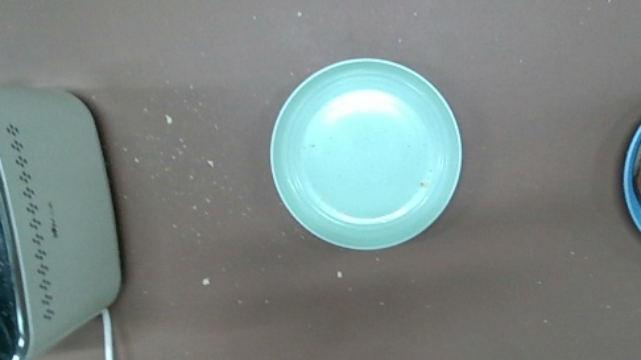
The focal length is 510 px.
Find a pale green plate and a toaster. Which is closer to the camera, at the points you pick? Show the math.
Pale green plate: pixel (367, 147), depth ≈ 54.1 cm
Toaster: pixel (21, 228), depth ≈ 40.1 cm
Depths: 40.1 < 54.1
Closer: toaster
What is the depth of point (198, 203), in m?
0.56
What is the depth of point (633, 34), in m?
0.53
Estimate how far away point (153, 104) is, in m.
0.55
